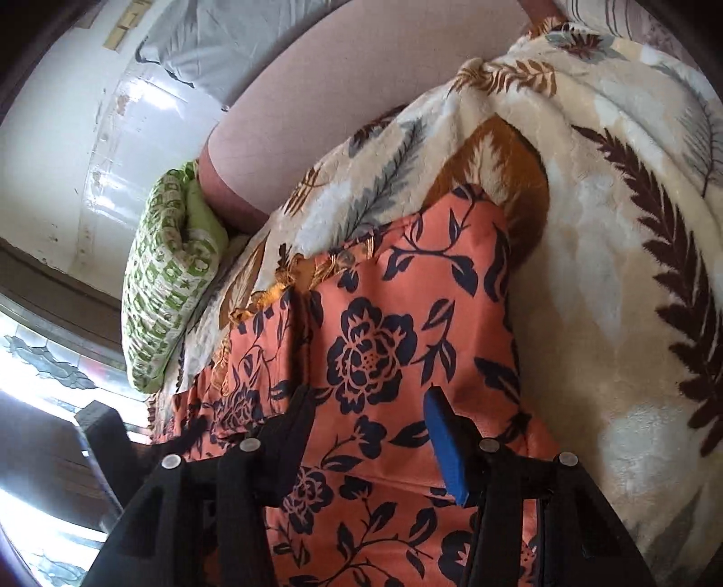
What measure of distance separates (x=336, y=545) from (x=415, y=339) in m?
0.151

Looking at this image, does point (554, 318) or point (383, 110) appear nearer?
point (554, 318)

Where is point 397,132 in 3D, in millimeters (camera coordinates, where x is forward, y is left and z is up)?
(282, -39, 225)

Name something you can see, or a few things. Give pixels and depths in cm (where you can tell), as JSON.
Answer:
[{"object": "garment", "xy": [374, 352], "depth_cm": 17.5}, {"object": "bright window", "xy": [40, 370]}]

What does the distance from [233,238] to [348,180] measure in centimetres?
32.7

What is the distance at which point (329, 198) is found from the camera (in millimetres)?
322

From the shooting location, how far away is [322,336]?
210 millimetres

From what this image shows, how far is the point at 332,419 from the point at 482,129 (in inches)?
10.72

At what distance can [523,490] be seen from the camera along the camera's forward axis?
5.7cm

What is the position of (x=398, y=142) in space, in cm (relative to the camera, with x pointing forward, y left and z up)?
(27.1, -3.7, 20.2)

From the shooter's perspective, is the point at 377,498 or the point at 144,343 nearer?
the point at 377,498

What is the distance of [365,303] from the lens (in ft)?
0.630

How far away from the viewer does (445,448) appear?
0.265ft

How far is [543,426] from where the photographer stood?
0.100 m

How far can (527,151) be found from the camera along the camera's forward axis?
6.37 inches

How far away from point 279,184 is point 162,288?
0.295m

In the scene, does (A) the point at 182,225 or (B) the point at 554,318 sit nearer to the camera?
(B) the point at 554,318

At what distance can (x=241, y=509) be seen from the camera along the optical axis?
1.90 inches
